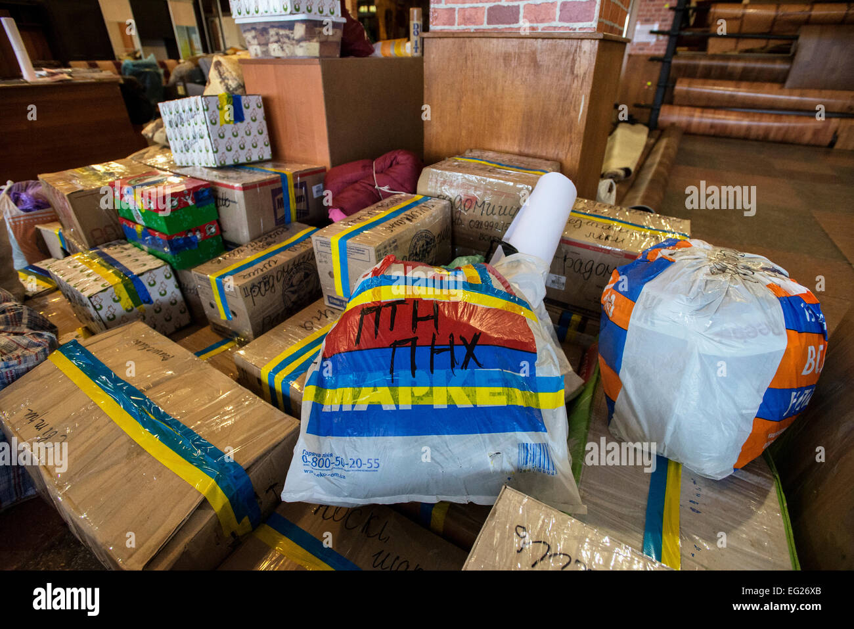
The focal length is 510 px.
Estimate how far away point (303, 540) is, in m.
0.973
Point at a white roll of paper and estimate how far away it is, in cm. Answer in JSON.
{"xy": [543, 217], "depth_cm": 122.4}
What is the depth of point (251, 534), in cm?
99.3
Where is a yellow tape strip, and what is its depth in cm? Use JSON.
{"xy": [435, 397], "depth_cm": 90.4}
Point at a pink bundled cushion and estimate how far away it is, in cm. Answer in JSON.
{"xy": [364, 185], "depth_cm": 164.2}
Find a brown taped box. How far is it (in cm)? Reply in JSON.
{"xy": [346, 540], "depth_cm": 96.6}
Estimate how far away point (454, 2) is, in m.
1.647
